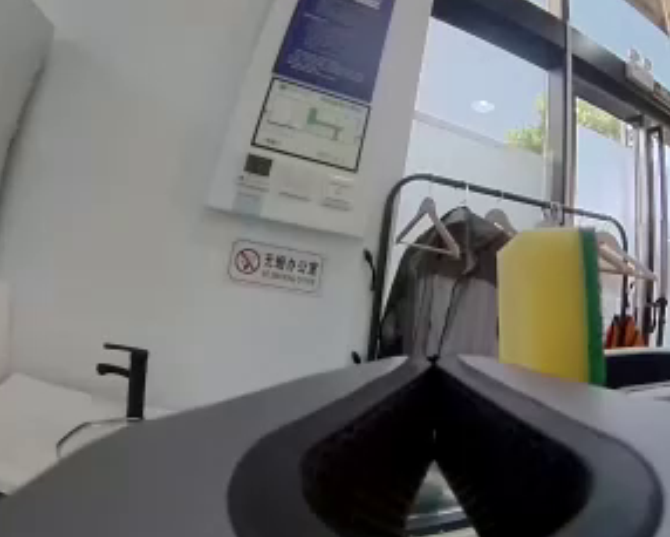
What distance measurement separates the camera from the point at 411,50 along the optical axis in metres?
1.031

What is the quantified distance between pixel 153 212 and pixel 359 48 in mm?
789

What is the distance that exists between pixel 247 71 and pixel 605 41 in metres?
2.613

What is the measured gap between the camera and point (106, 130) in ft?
3.038

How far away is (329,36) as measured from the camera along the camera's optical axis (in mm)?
979

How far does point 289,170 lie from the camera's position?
0.982m

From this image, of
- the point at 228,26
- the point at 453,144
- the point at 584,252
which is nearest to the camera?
the point at 584,252

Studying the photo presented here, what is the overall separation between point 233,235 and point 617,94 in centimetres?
237.1

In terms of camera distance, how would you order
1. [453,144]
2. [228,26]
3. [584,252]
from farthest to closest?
[453,144] → [228,26] → [584,252]

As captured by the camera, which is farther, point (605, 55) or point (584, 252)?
point (605, 55)

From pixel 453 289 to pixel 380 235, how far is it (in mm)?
265

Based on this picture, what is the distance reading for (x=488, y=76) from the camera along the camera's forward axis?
1545 mm

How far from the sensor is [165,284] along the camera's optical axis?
0.986 m

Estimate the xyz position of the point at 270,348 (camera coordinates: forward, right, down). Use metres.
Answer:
(1.034, -0.179, 0.221)

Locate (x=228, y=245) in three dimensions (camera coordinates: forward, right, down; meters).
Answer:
(1.011, -0.295, -0.058)

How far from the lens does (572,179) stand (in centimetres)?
150.6

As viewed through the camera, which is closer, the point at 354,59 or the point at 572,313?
the point at 572,313

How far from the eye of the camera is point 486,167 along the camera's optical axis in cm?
149.6

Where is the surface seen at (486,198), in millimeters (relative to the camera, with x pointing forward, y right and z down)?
(1144, 523, -234)

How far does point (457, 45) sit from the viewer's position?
1504 millimetres

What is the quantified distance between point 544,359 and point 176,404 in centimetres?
106.2

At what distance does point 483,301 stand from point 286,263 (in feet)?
1.815

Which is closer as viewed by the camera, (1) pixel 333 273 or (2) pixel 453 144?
(1) pixel 333 273
